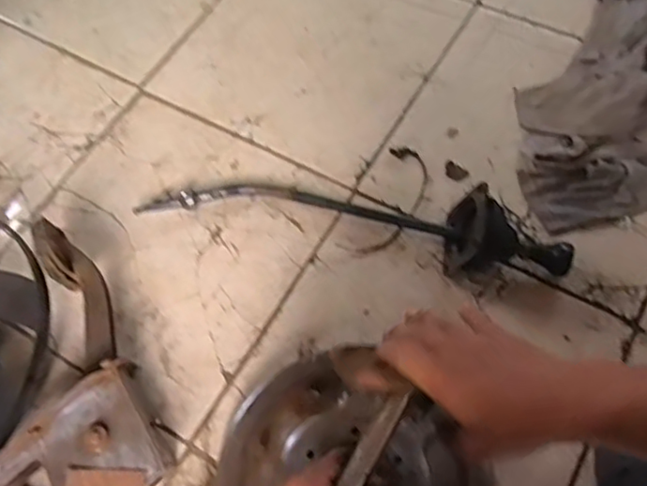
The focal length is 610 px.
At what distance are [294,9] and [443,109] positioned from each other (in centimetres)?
30.3

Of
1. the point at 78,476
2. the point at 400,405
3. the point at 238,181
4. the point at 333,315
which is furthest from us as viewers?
the point at 238,181

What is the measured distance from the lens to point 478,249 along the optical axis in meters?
0.715

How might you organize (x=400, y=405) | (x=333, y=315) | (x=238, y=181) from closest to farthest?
(x=400, y=405) < (x=333, y=315) < (x=238, y=181)

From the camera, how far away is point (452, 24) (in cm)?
95.3

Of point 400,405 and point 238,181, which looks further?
point 238,181

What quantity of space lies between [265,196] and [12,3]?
58.7 cm

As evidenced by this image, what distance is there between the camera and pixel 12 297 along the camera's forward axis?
74.9 cm

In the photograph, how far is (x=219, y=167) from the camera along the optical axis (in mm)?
891

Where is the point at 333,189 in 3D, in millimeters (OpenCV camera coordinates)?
(14, -76, 865)

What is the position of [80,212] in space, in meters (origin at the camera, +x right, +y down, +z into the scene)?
(-0.353, -0.044, 0.879)

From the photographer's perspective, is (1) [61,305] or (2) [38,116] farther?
(2) [38,116]

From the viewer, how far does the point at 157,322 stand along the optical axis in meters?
0.803

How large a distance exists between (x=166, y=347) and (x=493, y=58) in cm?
63.6

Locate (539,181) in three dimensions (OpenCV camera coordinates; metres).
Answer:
(0.294, -0.083, 0.824)

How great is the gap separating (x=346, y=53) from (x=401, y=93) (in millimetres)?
113

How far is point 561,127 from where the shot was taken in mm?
846

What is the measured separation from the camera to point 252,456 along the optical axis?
68.9 cm

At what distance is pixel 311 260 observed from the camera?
2.694 ft

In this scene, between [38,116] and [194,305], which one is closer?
[194,305]

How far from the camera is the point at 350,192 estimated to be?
859 millimetres

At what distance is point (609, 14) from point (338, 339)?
2.085ft

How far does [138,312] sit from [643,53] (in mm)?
791
